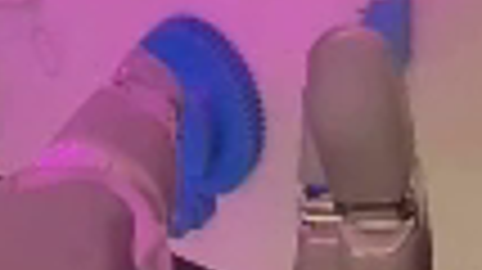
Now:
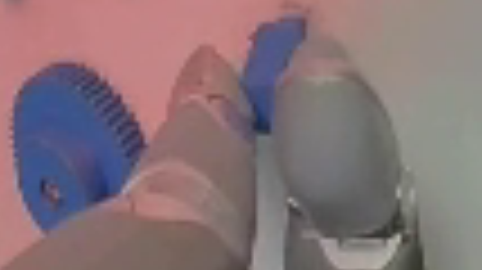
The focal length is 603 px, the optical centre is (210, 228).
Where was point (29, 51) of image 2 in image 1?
[154, 7]
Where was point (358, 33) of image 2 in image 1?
[453, 23]
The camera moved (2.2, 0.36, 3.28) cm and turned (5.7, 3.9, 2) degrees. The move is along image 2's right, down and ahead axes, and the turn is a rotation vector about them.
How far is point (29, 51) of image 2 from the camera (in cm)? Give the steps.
Same point in image 1: (154, 7)
Lens distortion: too large to triangulate
Estimated depth ~ 20.1 cm
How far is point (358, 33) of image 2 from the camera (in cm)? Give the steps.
Same point in image 1: (453, 23)
Lens distortion: too large to triangulate
Estimated depth ~ 13.5 cm
